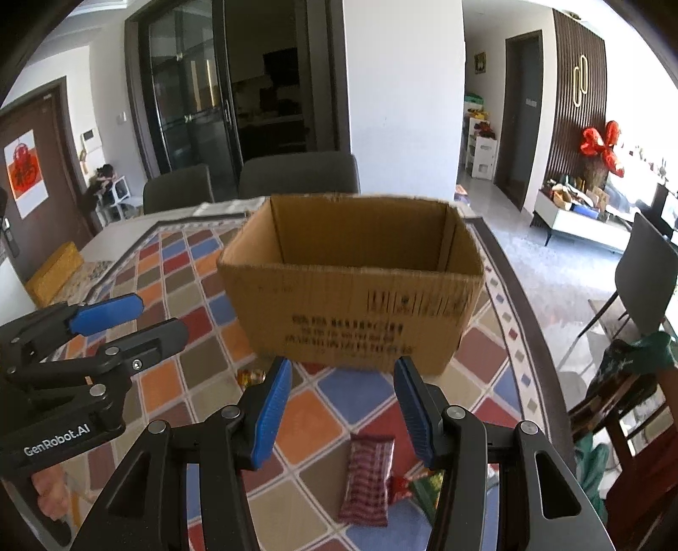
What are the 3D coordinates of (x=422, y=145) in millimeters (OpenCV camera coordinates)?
(423, -775, 1177)

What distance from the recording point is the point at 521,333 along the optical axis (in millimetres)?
311

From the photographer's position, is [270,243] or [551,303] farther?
[551,303]

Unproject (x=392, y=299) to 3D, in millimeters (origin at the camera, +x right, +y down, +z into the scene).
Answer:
(39, 5, 203)

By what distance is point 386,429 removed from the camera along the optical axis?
24.2 cm

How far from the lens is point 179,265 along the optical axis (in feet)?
1.593

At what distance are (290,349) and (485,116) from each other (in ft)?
13.174

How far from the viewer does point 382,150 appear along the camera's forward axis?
1231 millimetres

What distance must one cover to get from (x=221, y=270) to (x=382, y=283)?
137 mm

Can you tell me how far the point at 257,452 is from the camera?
0.065m

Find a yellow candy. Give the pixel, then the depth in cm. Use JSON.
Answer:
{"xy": [251, 376], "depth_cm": 27.6}

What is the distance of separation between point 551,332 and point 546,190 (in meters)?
1.352

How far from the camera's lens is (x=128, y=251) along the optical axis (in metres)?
0.572

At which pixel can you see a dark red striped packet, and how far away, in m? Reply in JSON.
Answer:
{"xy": [368, 481], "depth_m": 0.192}

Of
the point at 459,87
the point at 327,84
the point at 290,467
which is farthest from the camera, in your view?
the point at 327,84

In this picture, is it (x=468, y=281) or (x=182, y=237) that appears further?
(x=182, y=237)

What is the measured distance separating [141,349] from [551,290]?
2.020m

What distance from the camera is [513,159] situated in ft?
8.075

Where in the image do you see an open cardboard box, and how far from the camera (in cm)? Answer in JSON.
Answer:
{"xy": [352, 305], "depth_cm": 21.5}

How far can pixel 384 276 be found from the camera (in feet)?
0.622
